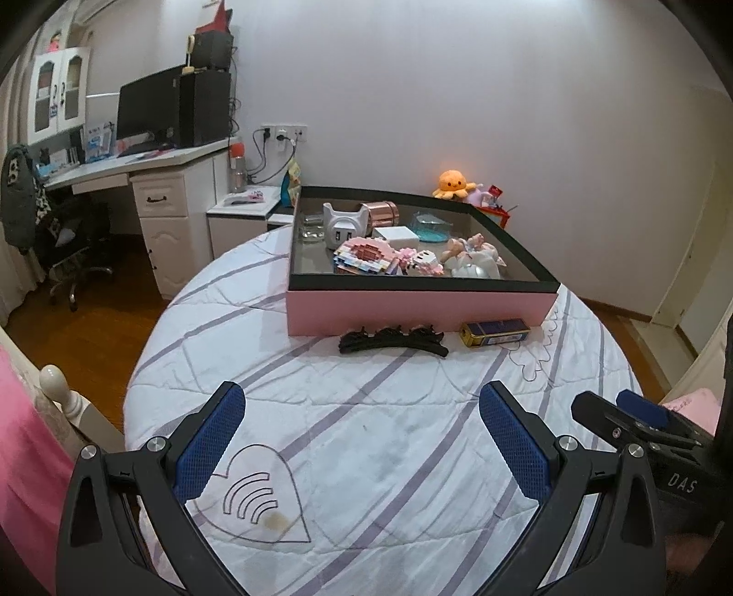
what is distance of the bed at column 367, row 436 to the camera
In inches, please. Looks like 6.5 inches.
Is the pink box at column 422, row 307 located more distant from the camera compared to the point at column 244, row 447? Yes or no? Yes
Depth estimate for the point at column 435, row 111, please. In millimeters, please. Roughly 1121 millimeters.
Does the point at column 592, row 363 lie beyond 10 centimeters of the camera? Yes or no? Yes
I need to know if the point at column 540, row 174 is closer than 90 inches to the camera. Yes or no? Yes
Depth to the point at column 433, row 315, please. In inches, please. Close to 9.5 inches.
